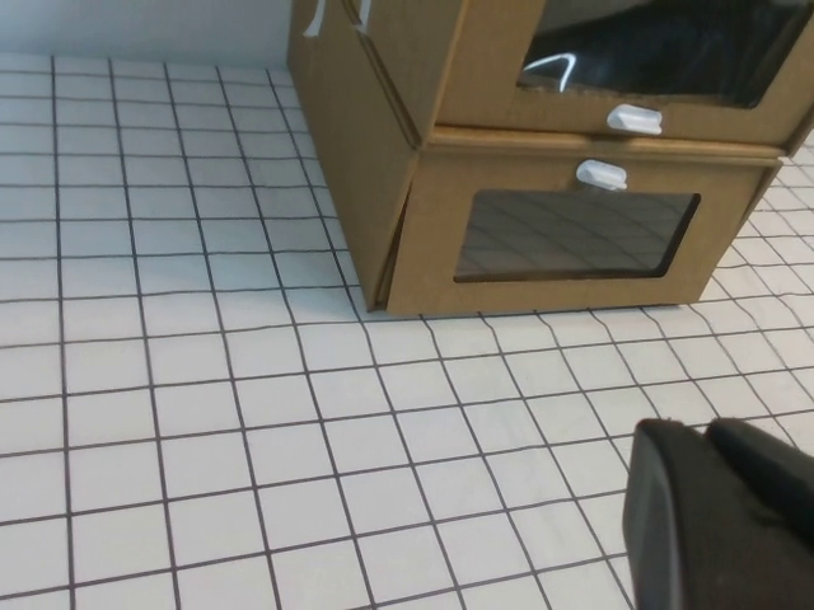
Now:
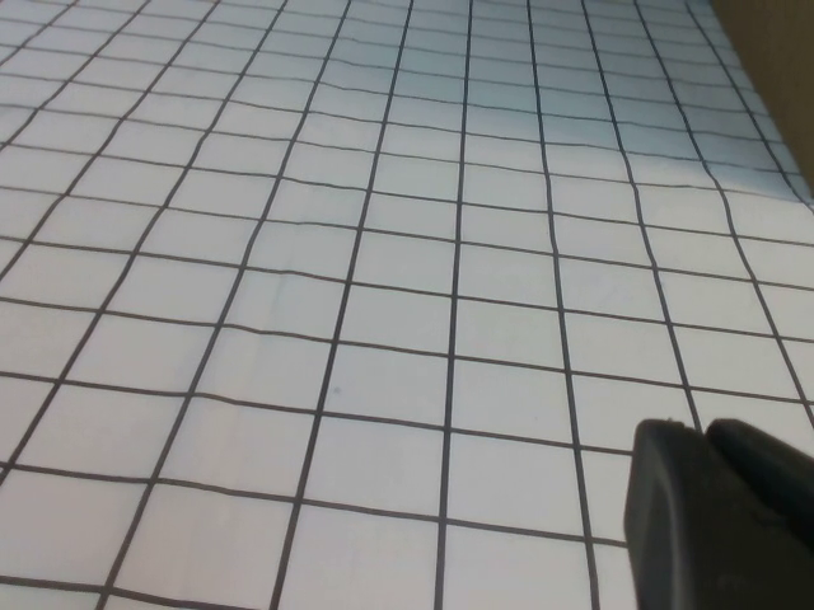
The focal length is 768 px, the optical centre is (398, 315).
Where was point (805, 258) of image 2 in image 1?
[359, 383]
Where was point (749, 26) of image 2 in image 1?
[318, 117]
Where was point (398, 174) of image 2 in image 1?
out of view
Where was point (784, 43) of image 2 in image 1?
[341, 152]
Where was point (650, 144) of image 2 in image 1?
[238, 276]
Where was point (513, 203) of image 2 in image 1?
[116, 385]
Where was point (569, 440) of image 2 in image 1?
out of view
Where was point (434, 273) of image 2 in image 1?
[46, 495]
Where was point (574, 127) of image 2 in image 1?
[169, 269]
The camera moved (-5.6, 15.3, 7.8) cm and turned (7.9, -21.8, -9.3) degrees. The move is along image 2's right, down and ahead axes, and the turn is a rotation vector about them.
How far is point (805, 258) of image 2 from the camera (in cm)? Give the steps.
In image 1: (359, 383)
Lens distortion: small
Corrected for the turn = (359, 383) rotated by (-7.9, 21.8, 9.3) degrees = (642, 516)
Disparity in y = 516 - 258 = 258 px
Pixels from centre = 516 - 315 = 201 px
Depth = (focal length × move down - pixels from centre × move ahead) / disparity = (768 × 15.3 - 201 × 7.8) / 258 = (11750.4 - 1567.8) / 258 = 10182.6 / 258 = 39.5 cm
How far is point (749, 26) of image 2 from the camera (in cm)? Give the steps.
In image 1: (318, 117)
Lens distortion: small
Corrected for the turn = (318, 117) rotated by (-7.9, 21.8, 9.3) degrees = (639, 236)
Disparity in y = 236 - 26 = 210 px
Pixels from centre = 236 - 315 = -79 px
Depth = (focal length × move down - pixels from centre × move ahead) / disparity = (768 × 15.3 - (-79) × 7.8) / 210 = (11750.4 - (-616.2)) / 210 = 12366.6 / 210 = 58.9 cm
